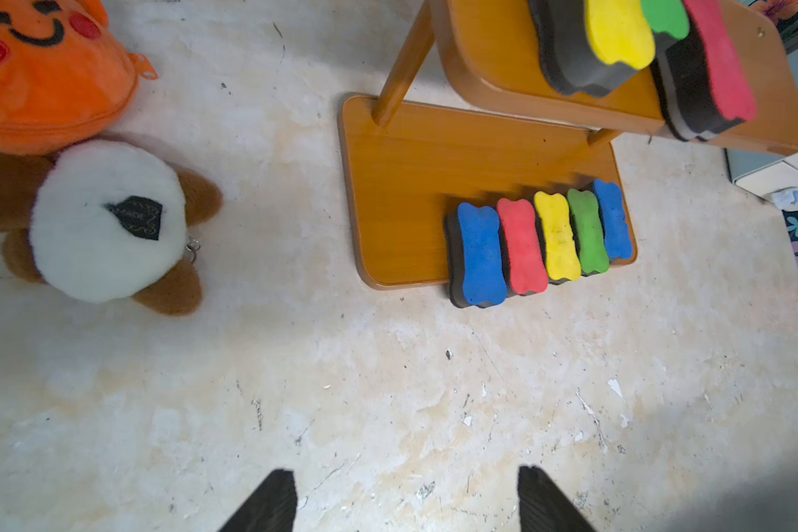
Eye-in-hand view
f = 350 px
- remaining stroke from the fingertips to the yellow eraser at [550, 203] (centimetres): 22.8
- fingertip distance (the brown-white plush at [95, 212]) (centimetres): 17.7
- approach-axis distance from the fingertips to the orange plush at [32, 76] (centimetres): 10.4
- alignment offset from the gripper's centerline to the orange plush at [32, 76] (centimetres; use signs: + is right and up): [-15.8, +9.5]
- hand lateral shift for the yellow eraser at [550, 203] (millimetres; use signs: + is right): +114
